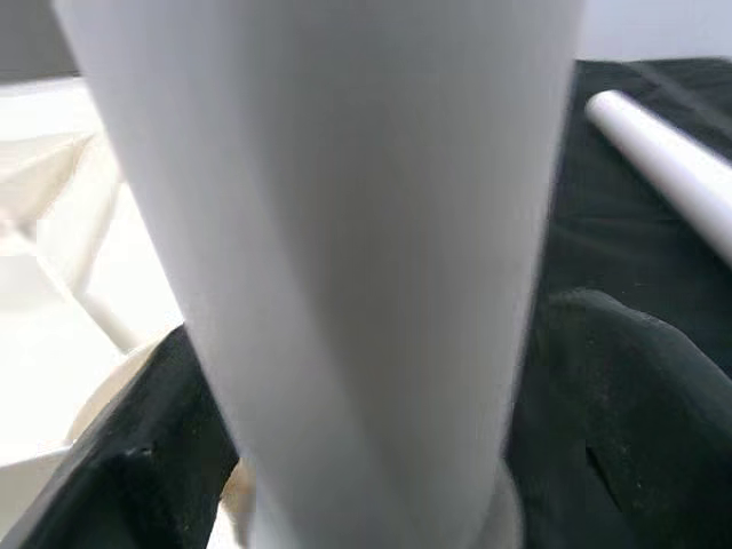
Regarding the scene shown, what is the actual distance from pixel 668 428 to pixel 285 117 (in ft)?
0.211

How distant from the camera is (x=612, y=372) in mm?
73

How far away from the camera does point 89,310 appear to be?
26.6cm

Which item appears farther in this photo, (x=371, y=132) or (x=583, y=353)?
(x=583, y=353)

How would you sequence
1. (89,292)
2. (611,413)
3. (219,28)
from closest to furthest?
(219,28) → (611,413) → (89,292)

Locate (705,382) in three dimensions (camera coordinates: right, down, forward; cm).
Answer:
(4.4, 1.5, 6.0)

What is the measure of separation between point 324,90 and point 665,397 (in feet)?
0.197

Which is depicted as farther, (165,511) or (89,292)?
(89,292)

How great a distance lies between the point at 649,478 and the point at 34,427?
24.4 cm

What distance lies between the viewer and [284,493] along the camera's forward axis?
0.233 feet

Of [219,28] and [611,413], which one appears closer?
[219,28]

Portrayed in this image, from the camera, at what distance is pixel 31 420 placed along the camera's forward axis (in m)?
0.212

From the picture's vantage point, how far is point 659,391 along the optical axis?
0.064m

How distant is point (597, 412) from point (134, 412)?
72 millimetres

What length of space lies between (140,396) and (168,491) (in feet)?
0.044

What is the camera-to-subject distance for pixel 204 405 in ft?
0.221

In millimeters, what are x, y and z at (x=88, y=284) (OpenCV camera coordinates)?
(-175, 10, 286)

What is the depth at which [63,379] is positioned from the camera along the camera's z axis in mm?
228

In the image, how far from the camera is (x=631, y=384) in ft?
0.226

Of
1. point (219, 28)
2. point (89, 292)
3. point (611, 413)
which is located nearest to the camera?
point (219, 28)

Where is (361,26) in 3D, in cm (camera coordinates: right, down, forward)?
(-0.1, -2.6, 5.0)

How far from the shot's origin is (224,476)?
0.073 metres

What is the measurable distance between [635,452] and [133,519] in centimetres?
7.1
